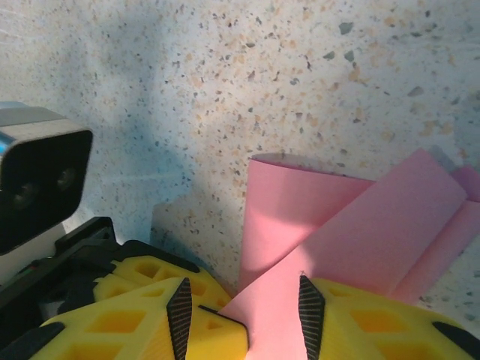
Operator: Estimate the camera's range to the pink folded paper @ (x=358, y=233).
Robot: About 0.092 metres from the camera.
